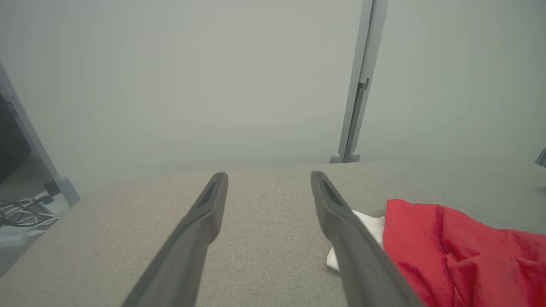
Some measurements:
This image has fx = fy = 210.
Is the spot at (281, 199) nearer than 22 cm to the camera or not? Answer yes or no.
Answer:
No
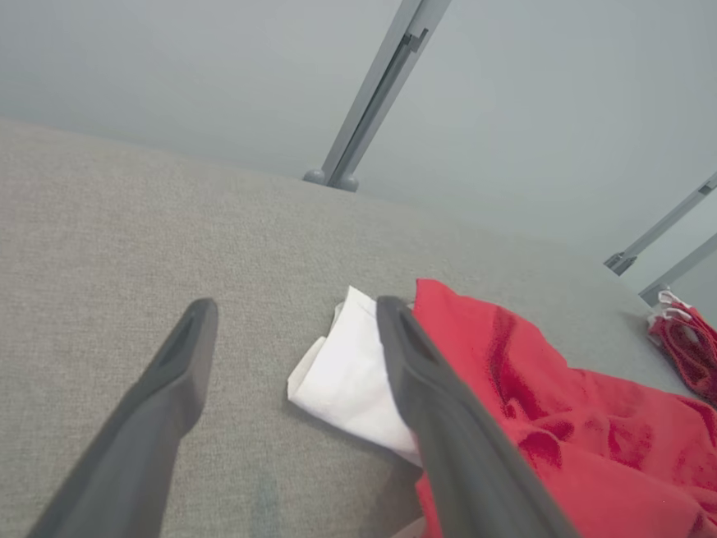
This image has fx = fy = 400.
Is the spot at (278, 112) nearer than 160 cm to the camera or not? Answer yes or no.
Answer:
Yes
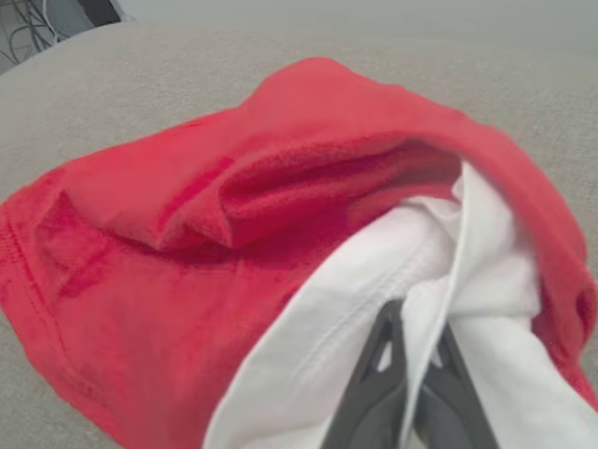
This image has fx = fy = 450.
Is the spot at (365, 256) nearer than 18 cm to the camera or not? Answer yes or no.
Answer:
Yes
